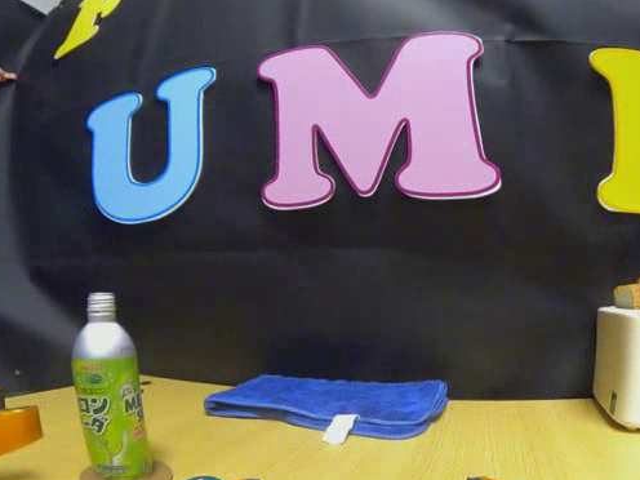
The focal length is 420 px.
Query: Report the point-to-point distance between the surface at [620, 261] and the surface at [420, 181]. Report lengths in centimeters.
Result: 33 cm
Query: What's the z-distance of the surface at [410, 161] from the camera, in centimeters?
Result: 62 cm
Query: is the surface at [620, 261] closer than 40 cm to the camera
Yes or no?
Result: No
Query: what is the distance from camera to the surface at [270, 44] minus the distance to the surface at [420, 181]
Report lengths in centimeters.
Result: 11 cm
